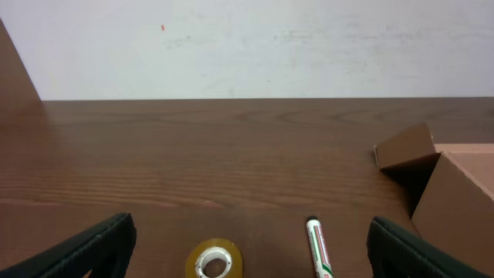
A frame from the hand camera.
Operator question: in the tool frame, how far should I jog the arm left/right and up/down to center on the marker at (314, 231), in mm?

right 70 mm, then down 135 mm

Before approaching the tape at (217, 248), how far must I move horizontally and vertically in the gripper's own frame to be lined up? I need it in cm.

left 3.2 cm, then down 13.7 cm

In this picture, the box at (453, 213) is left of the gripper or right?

right

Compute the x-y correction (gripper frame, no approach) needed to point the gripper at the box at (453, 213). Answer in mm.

right 188 mm, then down 90 mm

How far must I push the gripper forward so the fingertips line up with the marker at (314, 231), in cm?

12.8 cm

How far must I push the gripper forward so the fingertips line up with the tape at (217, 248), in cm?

10.7 cm

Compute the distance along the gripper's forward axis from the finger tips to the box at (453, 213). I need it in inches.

4.1 in

